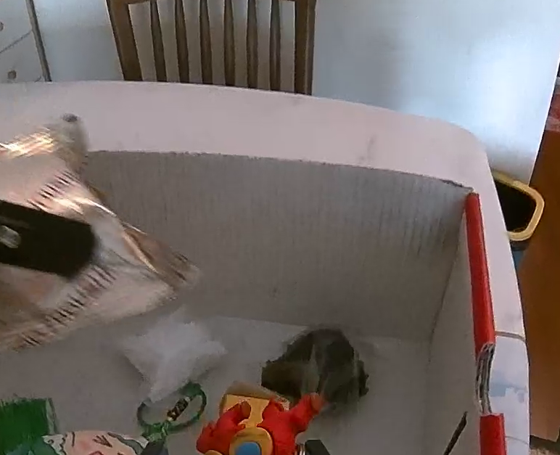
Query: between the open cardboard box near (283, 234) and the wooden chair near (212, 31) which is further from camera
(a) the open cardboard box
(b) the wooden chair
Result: b
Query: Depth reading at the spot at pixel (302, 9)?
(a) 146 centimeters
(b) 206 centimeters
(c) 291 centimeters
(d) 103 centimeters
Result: d
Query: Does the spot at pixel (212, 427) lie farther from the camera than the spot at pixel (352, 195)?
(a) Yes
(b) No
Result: b
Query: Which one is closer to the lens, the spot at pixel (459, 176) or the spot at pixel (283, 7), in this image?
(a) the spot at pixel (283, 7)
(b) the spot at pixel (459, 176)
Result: b
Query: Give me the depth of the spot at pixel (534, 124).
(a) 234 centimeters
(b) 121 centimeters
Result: b
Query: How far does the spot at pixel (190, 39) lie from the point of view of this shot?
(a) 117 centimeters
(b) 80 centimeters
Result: a
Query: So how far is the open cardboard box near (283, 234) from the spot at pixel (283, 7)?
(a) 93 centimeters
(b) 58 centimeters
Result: a
